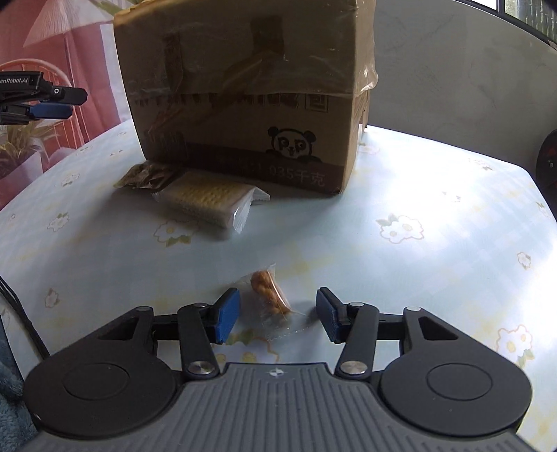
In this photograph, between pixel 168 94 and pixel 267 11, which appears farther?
pixel 168 94

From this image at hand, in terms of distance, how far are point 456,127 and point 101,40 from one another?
65.53 inches

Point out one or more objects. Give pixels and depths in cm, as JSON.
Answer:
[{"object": "cracker pack", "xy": [209, 201], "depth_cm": 22.7}, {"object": "flowered table", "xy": [417, 226], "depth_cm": 21.5}, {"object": "dark snack packet", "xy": [144, 175], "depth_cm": 29.6}, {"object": "taped cardboard box", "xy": [243, 93], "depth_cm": 20.9}]

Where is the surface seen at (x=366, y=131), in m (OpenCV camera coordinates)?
(0.143, -0.159, 0.378)

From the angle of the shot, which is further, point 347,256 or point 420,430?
point 347,256

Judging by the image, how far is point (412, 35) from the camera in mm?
913

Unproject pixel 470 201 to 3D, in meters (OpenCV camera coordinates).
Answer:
(0.223, -0.034, 0.238)

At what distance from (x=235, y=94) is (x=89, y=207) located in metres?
0.234

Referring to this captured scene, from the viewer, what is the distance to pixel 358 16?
0.453ft

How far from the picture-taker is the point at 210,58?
198 mm

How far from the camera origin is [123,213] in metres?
0.256

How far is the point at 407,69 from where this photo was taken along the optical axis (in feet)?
3.463

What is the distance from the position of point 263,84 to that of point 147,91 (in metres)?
0.164

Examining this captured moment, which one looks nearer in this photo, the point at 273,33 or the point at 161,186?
the point at 273,33

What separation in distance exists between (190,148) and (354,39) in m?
0.220

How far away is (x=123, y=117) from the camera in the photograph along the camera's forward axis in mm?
594

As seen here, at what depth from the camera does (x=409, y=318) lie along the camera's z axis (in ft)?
0.258

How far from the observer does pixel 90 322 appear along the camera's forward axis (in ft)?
0.512
